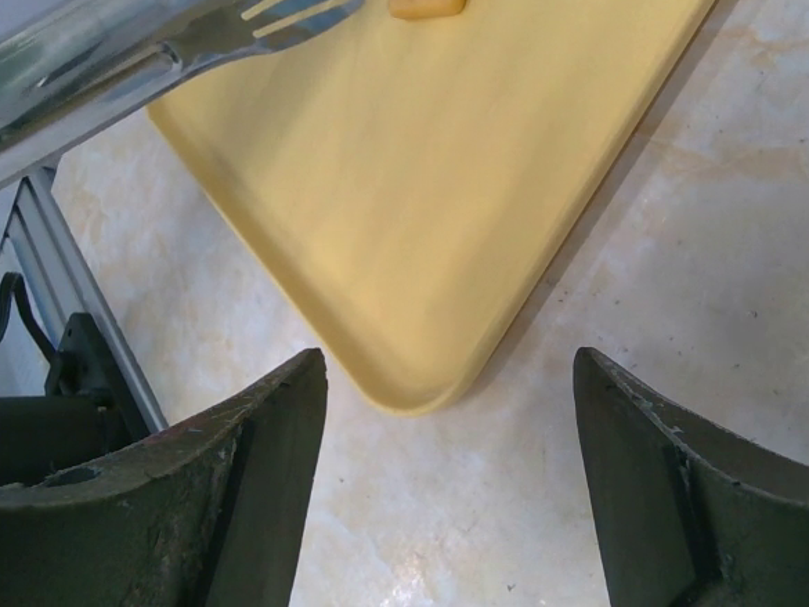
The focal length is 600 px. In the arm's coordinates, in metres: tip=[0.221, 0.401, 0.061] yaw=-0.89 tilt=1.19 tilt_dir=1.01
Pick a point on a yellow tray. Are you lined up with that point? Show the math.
Yellow tray: pixel (398, 150)
Spot straight below the gripper: (545, 370)
Error right in the picture ≈ -0.059 m
Error up in the picture ≈ 0.086 m
Picture right, in the arm's axes = (cos(yaw), sin(yaw)) = (cos(-0.89), sin(-0.89)) = (0.629, -0.777)
Picture up, in the arm's axes = (-sin(yaw), cos(yaw)) = (0.777, 0.629)
Move = error right × picture right + error up × picture up = -0.059 × (0.629, -0.777) + 0.086 × (0.777, 0.629) = (0.030, 0.100) m
New position = tip + move = (0.221, 0.401) + (0.030, 0.100) = (0.251, 0.501) m
Distance to move = √(0.030² + 0.100²) = 0.104 m
Lined up (within 0.02 m)? 0.104 ≥ 0.02, so no
